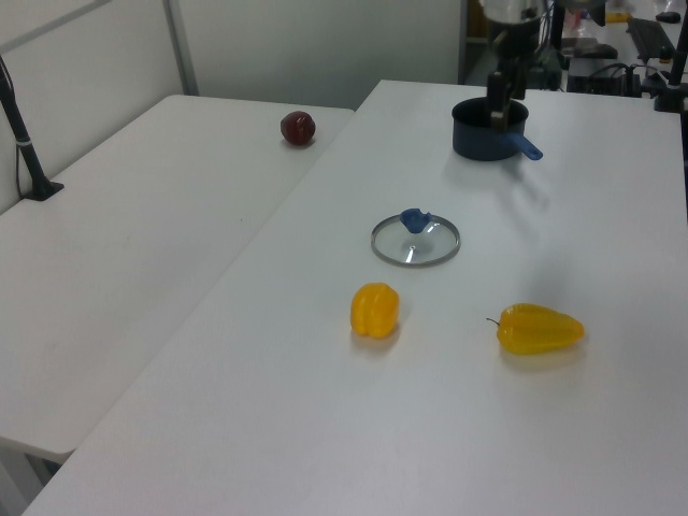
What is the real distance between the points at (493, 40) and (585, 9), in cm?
16.5
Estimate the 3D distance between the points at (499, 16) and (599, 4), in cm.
15.2
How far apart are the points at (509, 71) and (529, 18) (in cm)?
8.2
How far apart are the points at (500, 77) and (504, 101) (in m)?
0.05
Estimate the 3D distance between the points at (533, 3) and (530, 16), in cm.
1.7
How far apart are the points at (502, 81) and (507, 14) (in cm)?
9.1
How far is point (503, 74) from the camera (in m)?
0.96
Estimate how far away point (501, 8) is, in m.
0.90
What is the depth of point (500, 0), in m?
0.89
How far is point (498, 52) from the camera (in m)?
0.95
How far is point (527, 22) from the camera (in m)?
0.91
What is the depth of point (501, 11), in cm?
90.3
